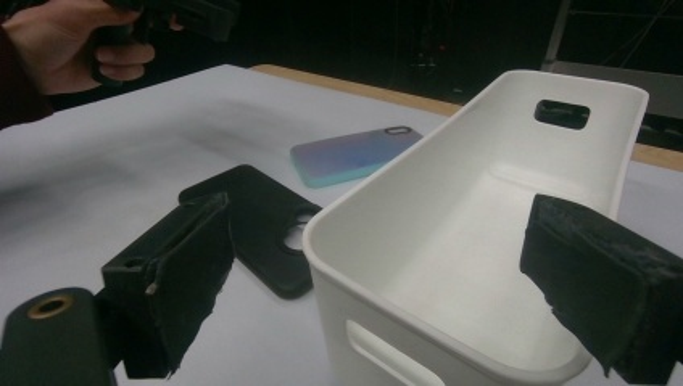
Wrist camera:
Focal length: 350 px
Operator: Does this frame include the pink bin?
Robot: No
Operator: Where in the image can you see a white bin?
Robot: (484, 242)
